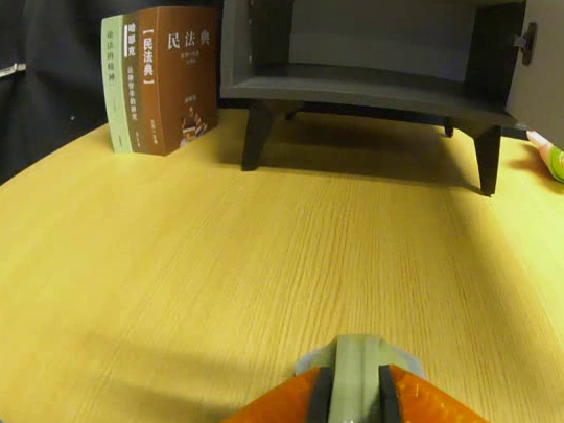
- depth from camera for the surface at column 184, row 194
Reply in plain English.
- Seen from the camera, the surface at column 184, row 194 lies at a depth of 0.39 m.
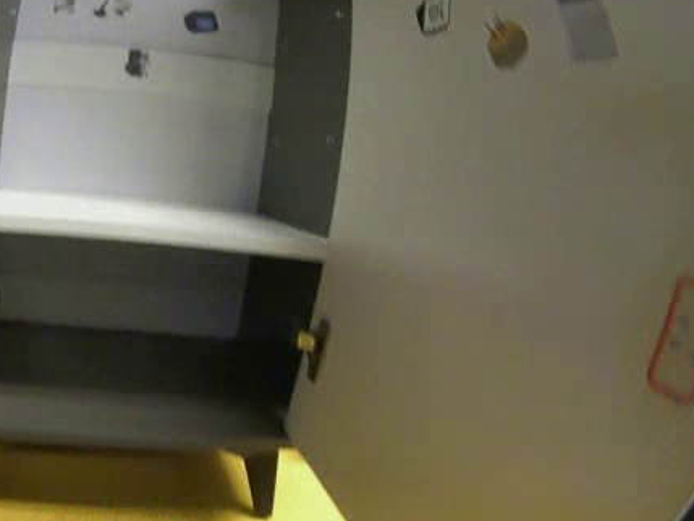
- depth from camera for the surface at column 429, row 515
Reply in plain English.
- Seen from the camera, the surface at column 429, row 515 lies at a depth of 0.28 m.
